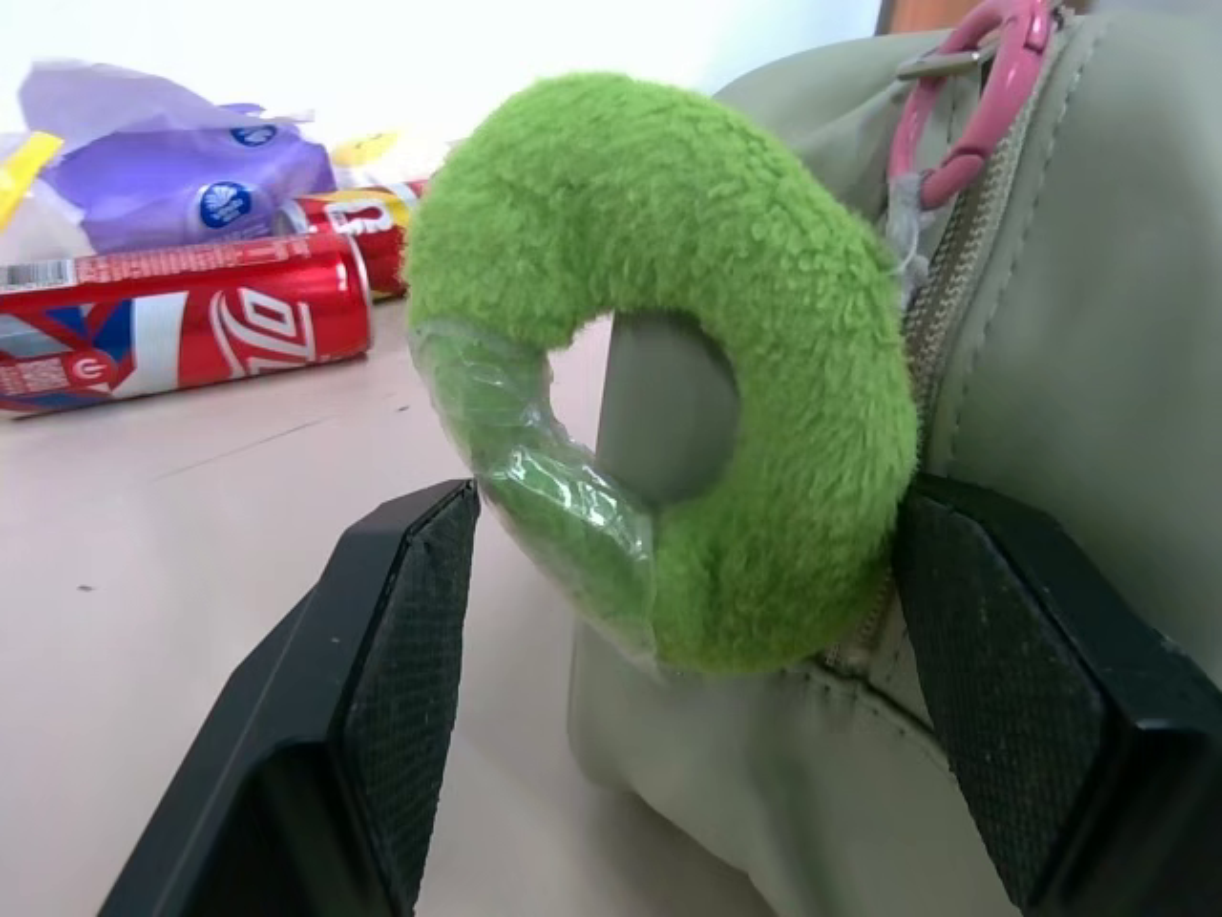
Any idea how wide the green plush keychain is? 75 millimeters
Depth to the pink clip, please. 89 millimeters
